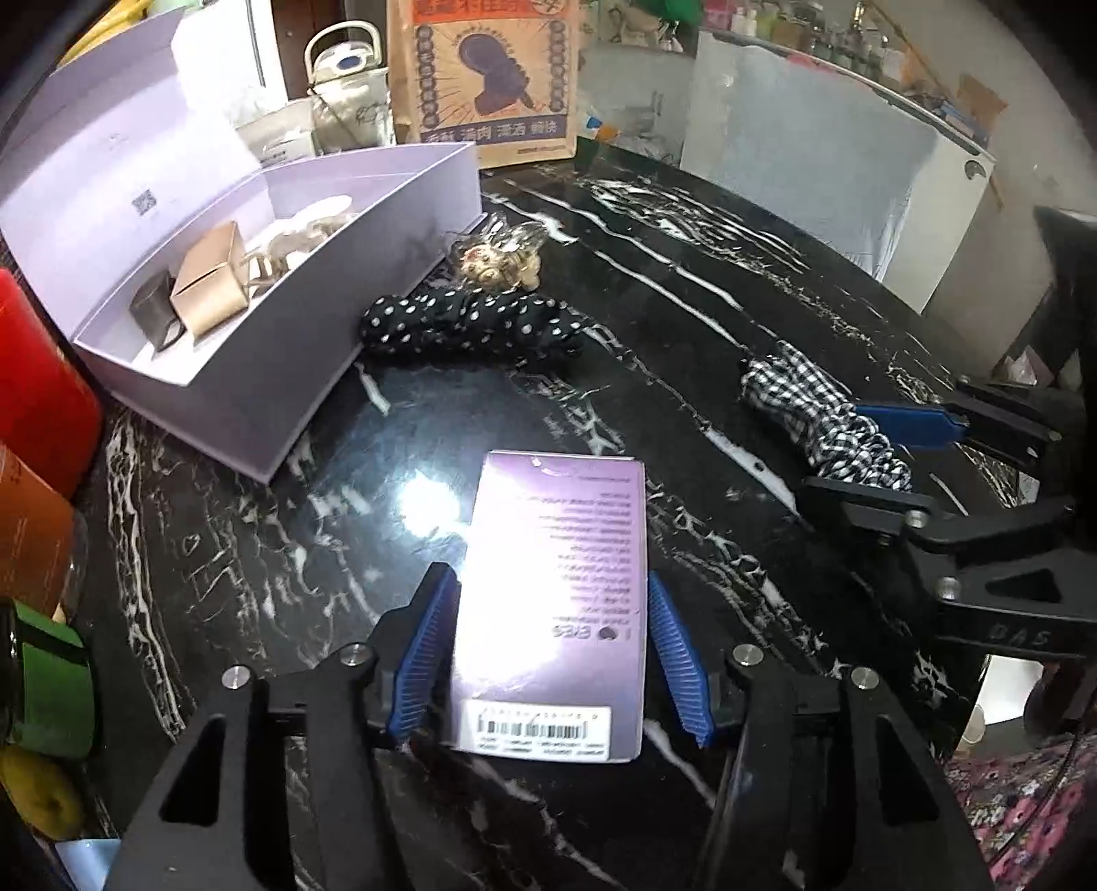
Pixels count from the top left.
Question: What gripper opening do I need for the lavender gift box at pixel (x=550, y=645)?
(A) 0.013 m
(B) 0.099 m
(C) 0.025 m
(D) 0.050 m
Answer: D

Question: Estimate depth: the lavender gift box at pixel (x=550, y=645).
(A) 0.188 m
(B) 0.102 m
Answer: B

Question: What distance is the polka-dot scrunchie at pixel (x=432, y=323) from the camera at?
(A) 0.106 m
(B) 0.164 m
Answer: B

